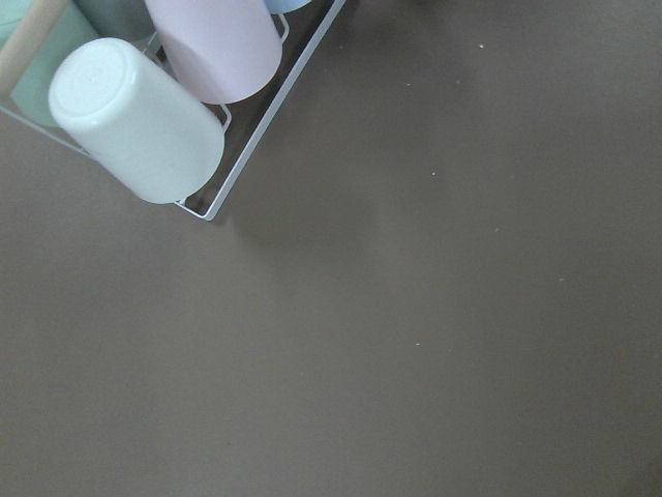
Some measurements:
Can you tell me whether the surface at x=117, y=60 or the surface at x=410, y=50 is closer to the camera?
the surface at x=117, y=60
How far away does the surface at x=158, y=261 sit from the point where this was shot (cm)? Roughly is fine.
39 cm
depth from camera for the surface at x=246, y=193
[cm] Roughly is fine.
39 cm
